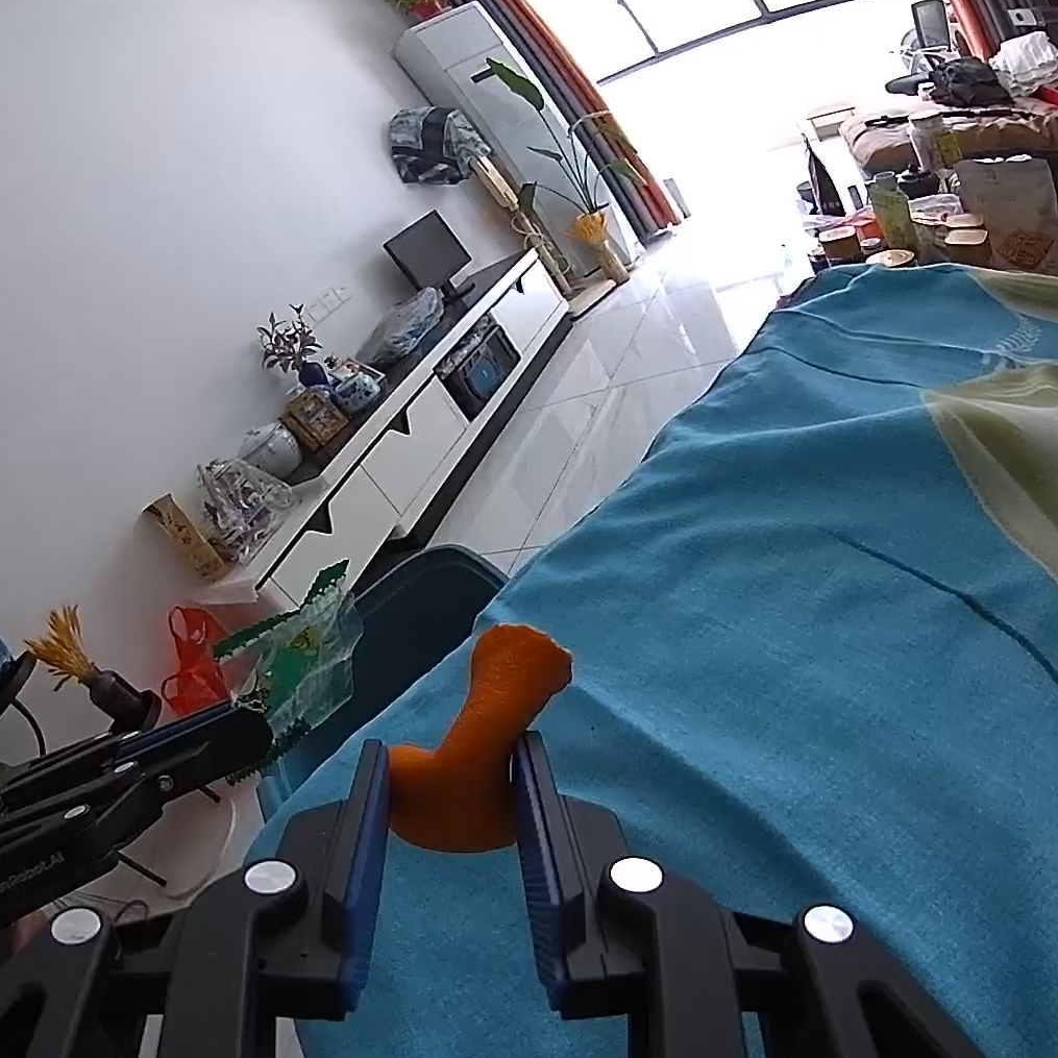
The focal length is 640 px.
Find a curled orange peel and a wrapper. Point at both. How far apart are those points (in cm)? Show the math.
Curled orange peel: pixel (480, 730), depth ≈ 11.5 cm
Wrapper: pixel (308, 660), depth ≈ 19.8 cm
Difference in the image plane ≈ 5.0 cm
Depth difference = 19.8 − 11.5 = 8.3 cm
Distance = √(difference in the image plane² + depth difference²) = √(5.0² + 8.3²) = 9.7 cm
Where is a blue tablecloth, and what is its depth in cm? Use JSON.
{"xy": [912, 660], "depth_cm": 13.3}
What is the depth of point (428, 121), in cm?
228.9
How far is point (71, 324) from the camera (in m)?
1.464
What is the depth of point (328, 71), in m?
2.091
